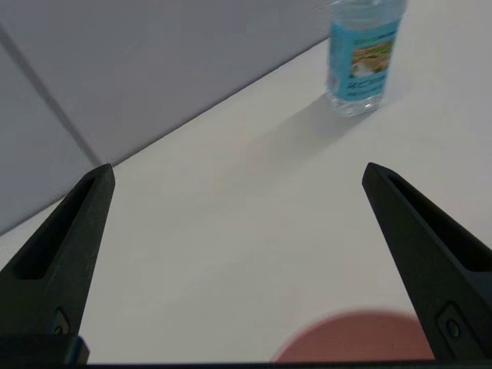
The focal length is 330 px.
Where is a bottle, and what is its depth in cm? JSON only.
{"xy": [362, 66], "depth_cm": 32.7}
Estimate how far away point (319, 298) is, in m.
0.271
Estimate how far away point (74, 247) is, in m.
0.083
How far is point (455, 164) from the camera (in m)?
0.318
